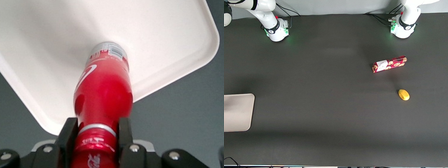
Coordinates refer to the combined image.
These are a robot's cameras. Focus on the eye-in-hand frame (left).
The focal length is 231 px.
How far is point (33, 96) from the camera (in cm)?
30.8
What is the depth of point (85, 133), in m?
0.136
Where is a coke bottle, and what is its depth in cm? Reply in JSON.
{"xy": [101, 95], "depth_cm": 16.7}
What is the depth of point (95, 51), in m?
0.267
